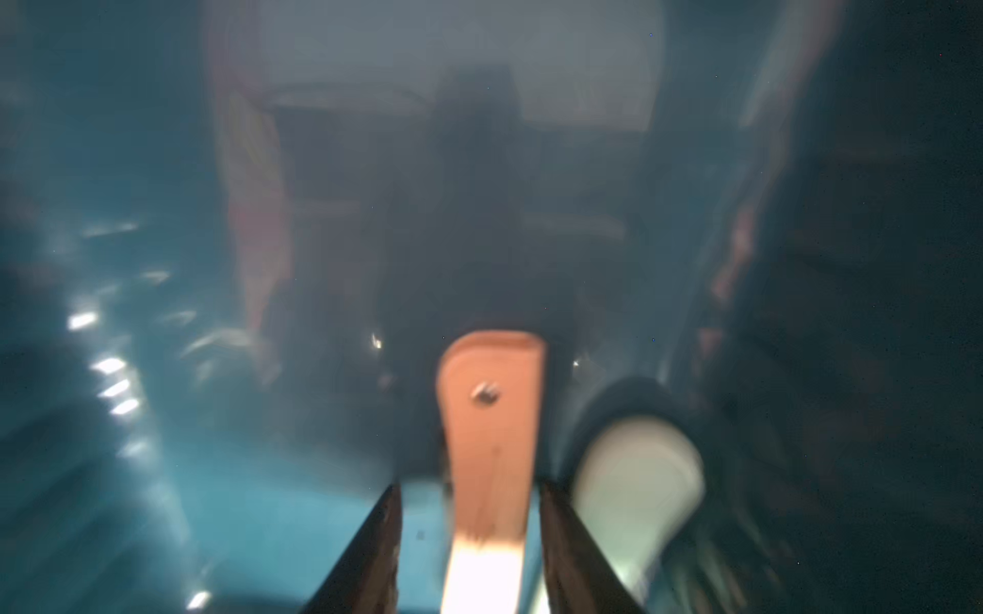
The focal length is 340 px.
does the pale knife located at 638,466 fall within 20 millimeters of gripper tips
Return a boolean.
False
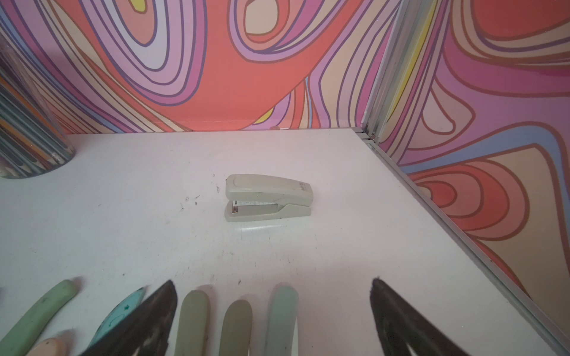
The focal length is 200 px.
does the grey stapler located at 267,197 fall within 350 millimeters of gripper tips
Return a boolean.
True
